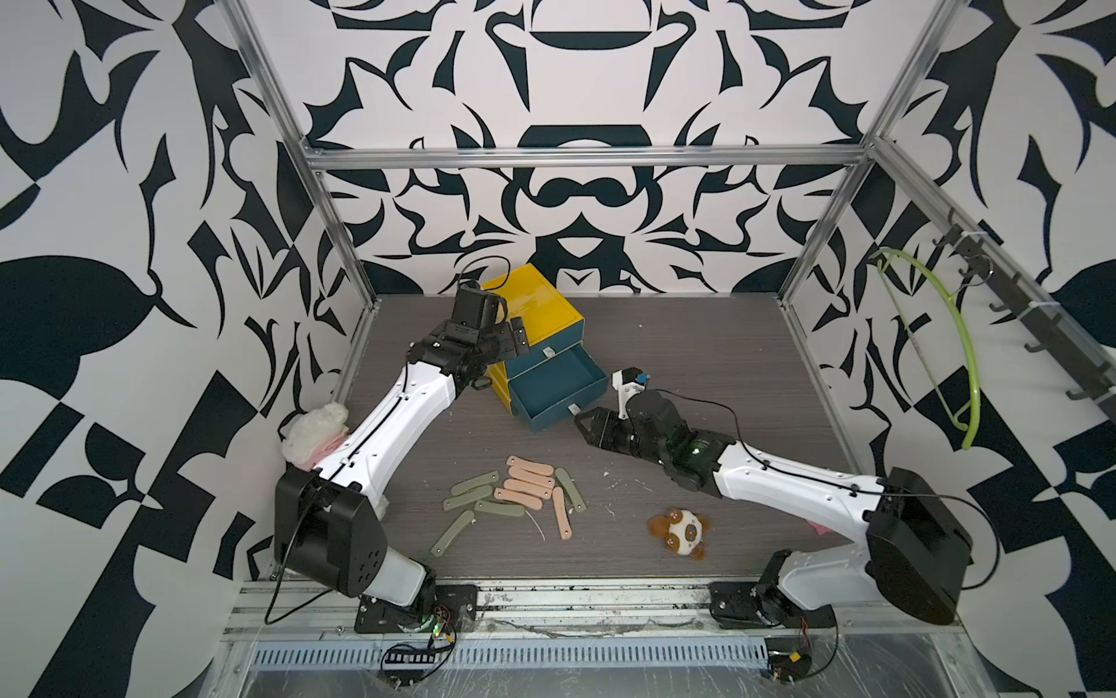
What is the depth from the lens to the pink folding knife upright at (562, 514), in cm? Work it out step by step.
Physical size ~ 9.8 cm
Edge pixels: (557, 487), (567, 540)
Size in the image = sqrt((567 - 557)**2 + (540 - 487)**2) = 54 px
Focal length ~ 440 px
Distance = focal length * physical size / size in the image = 440 * 9.8 / 54 = 79.9 cm
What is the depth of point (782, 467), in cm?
53.4
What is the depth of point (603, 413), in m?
0.725
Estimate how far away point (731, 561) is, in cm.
81.7
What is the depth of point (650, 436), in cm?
63.9
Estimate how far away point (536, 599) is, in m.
0.769
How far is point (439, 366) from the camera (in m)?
0.560
